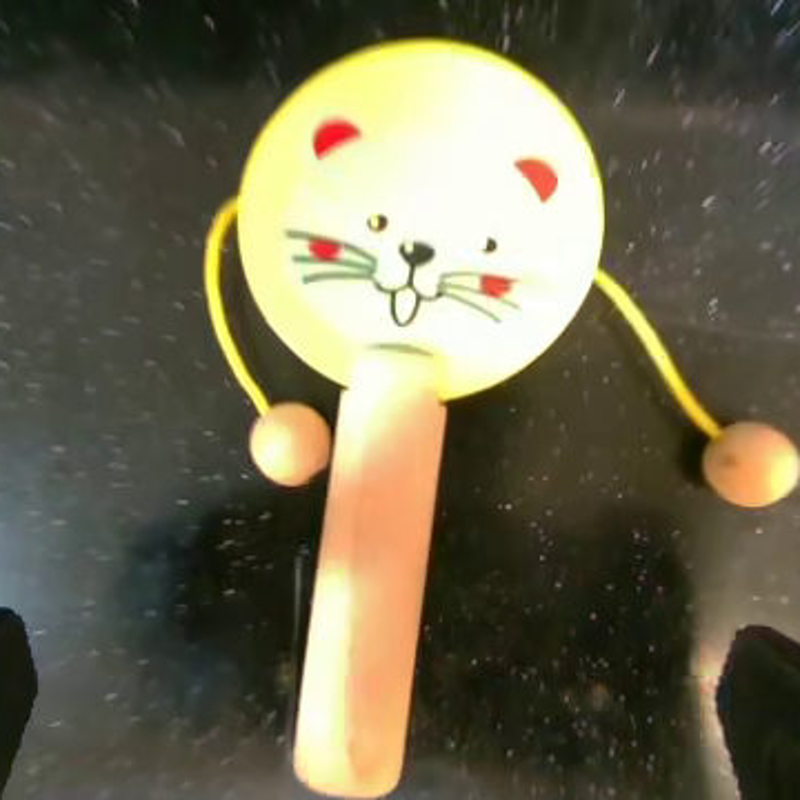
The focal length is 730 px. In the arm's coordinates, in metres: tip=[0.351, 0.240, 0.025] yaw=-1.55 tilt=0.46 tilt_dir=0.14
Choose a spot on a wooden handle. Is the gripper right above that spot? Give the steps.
Wooden handle: pixel (363, 554)
Where the gripper would land: (378, 630)
Offset right in the image ≈ -0.002 m
Offset up in the image ≈ 0.011 m
Image right, in the arm's axes = (cos(yaw), sin(yaw)) = (cos(-1.55), sin(-1.55)) = (0.021, -1.000)
Image up, in the arm's axes = (-sin(yaw), cos(yaw)) = (1.000, 0.021)
Move = offset right × image right + offset up × image up = -0.002 × (0.021, -1.000) + 0.011 × (1.000, 0.021) = (0.011, 0.002) m
New position = tip + move = (0.351, 0.240) + (0.011, 0.002) = (0.362, 0.242) m
Distance to move = √(0.011² + 0.002²) = 0.011 m
Lined up (within 0.02 m)? 0.011 < 0.02, so yes
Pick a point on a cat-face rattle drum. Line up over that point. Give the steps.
Cat-face rattle drum: pixel (421, 241)
Where the gripper would land: (378, 630)
Offset right in the image ≈ 0.004 m
Offset up in the image ≈ 0.053 m
Image right, in the arm's axes = (cos(yaw), sin(yaw)) = (cos(-1.55), sin(-1.55)) = (0.021, -1.000)
Image up, in the arm's axes = (-sin(yaw), cos(yaw)) = (1.000, 0.021)
Move = offset right × image right + offset up × image up = 0.004 × (0.021, -1.000) + 0.053 × (1.000, 0.021) = (0.053, -0.003) m
New position = tip + move = (0.351, 0.240) + (0.053, -0.003) = (0.404, 0.237) m
Distance to move = √(0.053² + (-0.003)²) = 0.053 m
Already lined up (within 0.02 m)? 0.053 ≥ 0.02, so no
